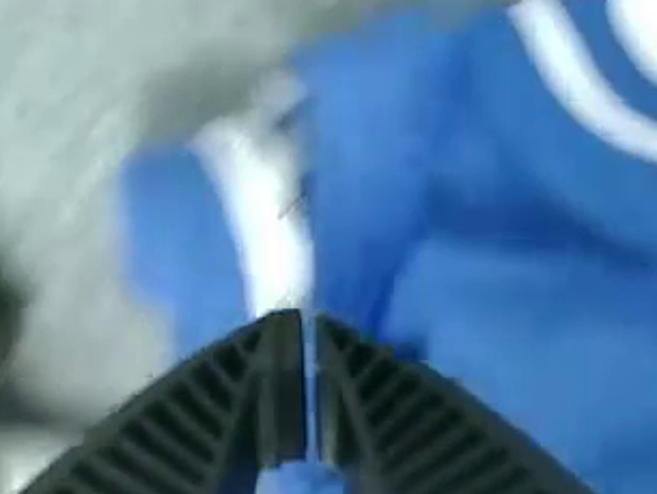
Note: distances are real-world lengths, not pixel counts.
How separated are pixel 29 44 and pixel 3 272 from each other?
56 millimetres

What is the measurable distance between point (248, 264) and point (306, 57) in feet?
0.15

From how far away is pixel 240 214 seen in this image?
212 millimetres

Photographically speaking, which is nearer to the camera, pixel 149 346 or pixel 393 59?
pixel 393 59

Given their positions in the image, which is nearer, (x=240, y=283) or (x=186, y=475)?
(x=186, y=475)

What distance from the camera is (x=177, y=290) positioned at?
0.22 m

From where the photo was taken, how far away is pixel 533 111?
0.682 feet

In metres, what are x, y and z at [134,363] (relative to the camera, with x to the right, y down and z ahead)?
(-0.047, 0.028, 0.241)

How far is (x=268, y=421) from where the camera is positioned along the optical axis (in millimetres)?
122

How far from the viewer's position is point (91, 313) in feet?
0.78

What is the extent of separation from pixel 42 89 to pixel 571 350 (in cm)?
13.4

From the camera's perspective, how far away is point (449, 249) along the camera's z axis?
216 millimetres

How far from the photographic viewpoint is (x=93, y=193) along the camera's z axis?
231mm

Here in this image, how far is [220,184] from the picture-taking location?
214 millimetres

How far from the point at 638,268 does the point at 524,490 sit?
0.13m

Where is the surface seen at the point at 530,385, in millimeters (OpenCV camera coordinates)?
(45, 30, 216)

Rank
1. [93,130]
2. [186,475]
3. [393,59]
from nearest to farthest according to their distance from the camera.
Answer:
[186,475] < [393,59] < [93,130]

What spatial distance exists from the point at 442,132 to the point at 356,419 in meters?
0.11

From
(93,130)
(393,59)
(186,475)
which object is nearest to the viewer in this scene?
(186,475)

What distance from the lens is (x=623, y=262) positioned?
215 mm

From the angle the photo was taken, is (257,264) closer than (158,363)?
Yes

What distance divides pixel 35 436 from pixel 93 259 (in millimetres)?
48

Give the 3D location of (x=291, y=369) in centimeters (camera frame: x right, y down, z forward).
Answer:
(-0.5, 1.5, 12.5)
